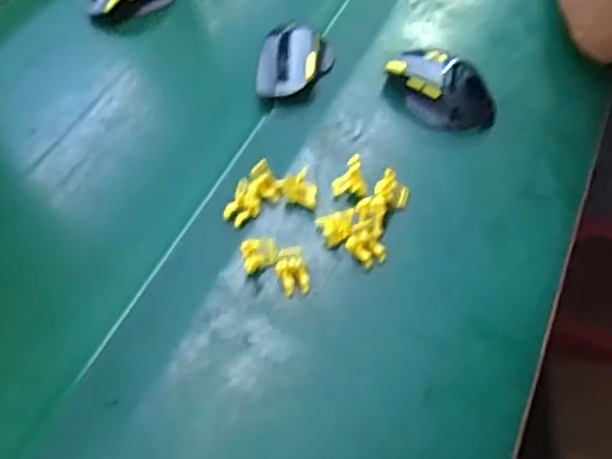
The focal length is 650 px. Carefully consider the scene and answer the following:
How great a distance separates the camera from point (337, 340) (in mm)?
494

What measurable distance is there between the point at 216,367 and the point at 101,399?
3.34 inches

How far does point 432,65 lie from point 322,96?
110 mm

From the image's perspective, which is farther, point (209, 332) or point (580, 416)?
point (580, 416)

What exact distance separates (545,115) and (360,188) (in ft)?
0.671

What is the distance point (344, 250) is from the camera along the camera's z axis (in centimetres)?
53.9

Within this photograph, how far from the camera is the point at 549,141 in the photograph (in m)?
0.600

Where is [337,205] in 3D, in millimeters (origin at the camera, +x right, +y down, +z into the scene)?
(27, -21, 577)

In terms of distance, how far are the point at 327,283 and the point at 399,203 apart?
97 mm

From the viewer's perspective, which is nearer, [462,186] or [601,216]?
[462,186]

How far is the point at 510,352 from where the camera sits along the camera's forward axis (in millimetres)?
476

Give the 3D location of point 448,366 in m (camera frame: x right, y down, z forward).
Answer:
(0.104, 0.100, 0.478)

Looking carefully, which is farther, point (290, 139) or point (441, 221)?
point (290, 139)

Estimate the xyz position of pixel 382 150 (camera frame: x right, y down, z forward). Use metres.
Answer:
(0.070, -0.072, 0.599)

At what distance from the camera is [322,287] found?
0.519 metres

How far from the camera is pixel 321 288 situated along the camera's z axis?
51.9 cm

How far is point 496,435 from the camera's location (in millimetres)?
443

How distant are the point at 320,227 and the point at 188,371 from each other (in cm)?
15.8

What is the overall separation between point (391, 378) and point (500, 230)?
0.161 meters

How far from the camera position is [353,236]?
0.531 m

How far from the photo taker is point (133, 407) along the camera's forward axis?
1.528 ft

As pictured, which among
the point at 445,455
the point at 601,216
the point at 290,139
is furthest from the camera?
the point at 601,216

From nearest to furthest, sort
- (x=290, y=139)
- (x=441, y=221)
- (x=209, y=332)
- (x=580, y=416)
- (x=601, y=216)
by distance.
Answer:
(x=209, y=332) < (x=441, y=221) < (x=290, y=139) < (x=601, y=216) < (x=580, y=416)
